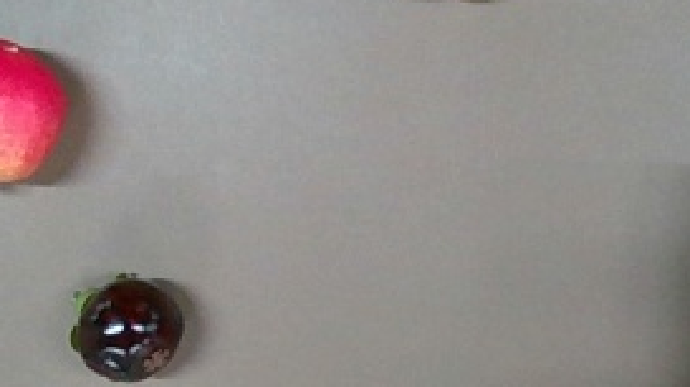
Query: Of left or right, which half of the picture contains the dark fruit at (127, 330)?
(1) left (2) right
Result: 1
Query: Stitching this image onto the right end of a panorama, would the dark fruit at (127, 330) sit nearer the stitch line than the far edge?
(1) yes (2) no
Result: 1
